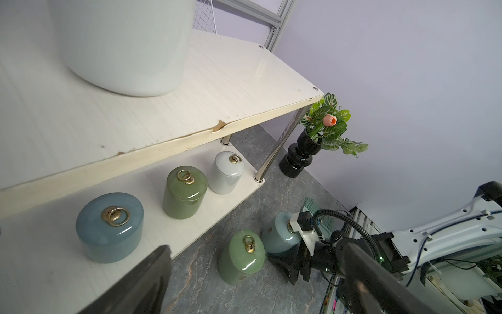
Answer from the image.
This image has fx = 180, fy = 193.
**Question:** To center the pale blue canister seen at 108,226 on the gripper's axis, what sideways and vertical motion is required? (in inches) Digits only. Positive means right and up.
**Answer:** -7.6, -3.8

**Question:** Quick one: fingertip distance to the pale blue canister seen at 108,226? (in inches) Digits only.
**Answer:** 9.5

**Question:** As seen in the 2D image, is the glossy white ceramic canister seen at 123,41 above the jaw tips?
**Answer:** yes

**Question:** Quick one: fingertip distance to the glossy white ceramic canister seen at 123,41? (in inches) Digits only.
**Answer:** 5.1

